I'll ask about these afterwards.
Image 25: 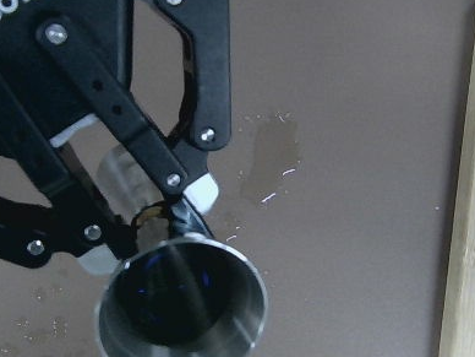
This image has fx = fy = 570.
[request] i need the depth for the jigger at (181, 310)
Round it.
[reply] 17 cm.
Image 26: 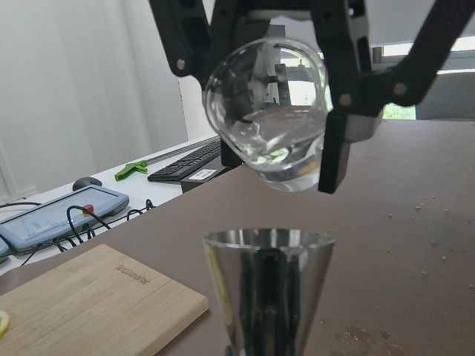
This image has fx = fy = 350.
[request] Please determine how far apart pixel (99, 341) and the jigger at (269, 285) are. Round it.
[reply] 32 cm.
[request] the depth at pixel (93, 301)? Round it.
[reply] 41 cm.
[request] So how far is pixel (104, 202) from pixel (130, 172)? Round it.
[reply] 33 cm.
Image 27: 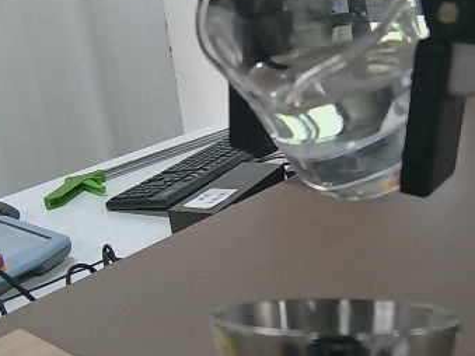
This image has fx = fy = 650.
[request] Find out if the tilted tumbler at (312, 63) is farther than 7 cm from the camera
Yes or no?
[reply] Yes.
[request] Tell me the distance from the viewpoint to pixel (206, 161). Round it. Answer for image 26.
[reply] 124 cm.
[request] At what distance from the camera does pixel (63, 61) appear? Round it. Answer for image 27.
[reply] 255 cm.
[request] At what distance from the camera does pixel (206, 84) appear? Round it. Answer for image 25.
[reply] 19 cm.
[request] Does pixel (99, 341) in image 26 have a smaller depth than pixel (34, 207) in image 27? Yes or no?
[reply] Yes.
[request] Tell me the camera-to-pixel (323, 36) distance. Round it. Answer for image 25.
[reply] 39 cm.
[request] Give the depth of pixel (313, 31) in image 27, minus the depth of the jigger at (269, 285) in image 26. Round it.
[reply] 5 cm.
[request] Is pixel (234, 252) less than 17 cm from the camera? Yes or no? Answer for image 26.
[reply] Yes.
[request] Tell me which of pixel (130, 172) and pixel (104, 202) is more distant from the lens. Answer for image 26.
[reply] Pixel (130, 172).
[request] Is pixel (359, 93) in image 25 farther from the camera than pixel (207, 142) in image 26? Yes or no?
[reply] No.
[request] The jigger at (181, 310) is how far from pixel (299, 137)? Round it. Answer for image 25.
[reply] 22 cm.
